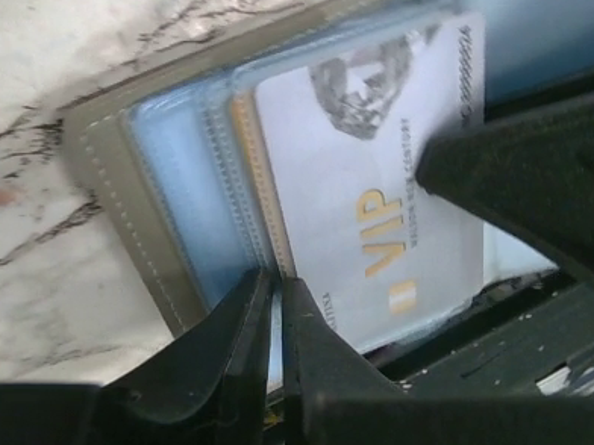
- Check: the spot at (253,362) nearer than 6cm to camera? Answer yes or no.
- No.
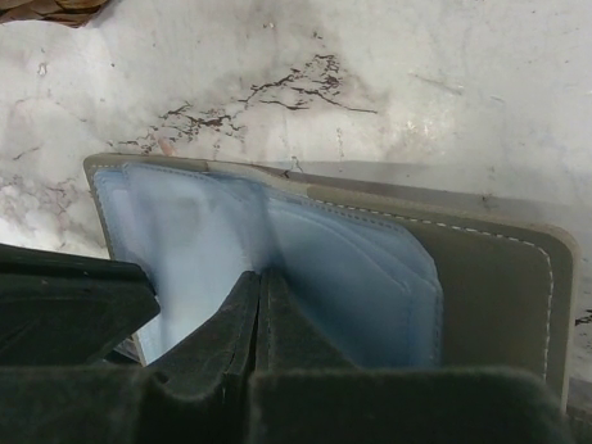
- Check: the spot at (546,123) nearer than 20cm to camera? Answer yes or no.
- Yes.
